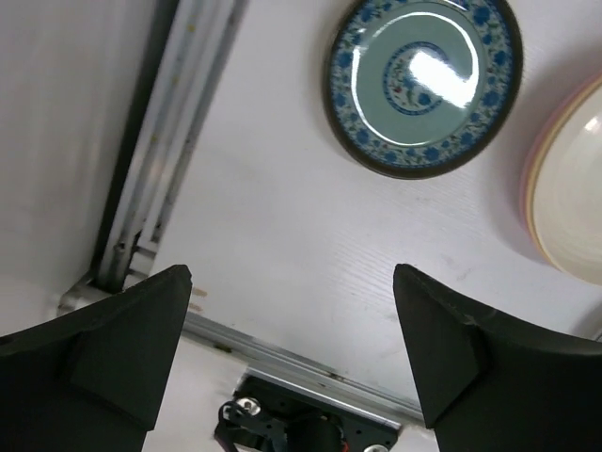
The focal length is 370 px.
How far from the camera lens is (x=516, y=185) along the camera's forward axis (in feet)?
1.067

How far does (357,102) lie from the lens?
0.293 metres

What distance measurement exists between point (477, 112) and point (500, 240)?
12.6 centimetres

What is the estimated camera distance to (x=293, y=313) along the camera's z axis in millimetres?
384

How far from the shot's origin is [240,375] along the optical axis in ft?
1.346

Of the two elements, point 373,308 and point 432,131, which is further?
point 373,308

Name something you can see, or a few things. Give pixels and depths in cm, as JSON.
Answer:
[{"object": "teal plate", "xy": [421, 85], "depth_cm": 29.0}, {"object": "metal rail", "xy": [160, 160], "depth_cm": 35.7}, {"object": "pink-rimmed cream plate", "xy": [569, 198], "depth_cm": 31.2}]

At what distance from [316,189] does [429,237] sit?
117 mm

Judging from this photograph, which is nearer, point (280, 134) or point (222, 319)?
point (280, 134)

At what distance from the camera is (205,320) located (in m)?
0.391

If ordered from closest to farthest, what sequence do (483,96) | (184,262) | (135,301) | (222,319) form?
(135,301), (483,96), (184,262), (222,319)

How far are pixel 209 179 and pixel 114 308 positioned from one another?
24.8cm

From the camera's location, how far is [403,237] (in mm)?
348

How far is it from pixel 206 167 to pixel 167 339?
0.746ft

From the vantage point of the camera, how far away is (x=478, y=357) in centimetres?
7.6

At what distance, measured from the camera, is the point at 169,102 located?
1.111 ft

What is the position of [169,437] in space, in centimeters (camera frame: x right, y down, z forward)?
(-16.7, 25.6, 45.4)

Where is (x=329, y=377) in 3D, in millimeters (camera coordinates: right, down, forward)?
(29, 165, 417)
